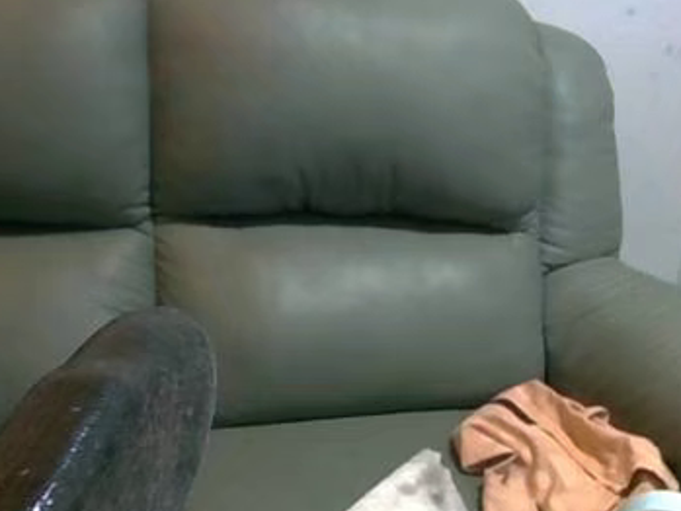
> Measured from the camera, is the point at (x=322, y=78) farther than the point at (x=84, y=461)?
Yep
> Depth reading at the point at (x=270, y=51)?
It's roughly 36.3 inches from the lens.
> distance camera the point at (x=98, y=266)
Looks like 36.0 inches.
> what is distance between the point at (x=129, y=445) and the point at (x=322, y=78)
Straight line: 35.0 inches.
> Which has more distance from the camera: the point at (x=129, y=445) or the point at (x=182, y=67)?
It's the point at (x=182, y=67).
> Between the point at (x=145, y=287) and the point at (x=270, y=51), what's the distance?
Roughly 12.1 inches.
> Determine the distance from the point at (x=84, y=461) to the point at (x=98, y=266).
Looks like 34.8 inches.
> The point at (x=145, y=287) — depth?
It's 36.6 inches away.
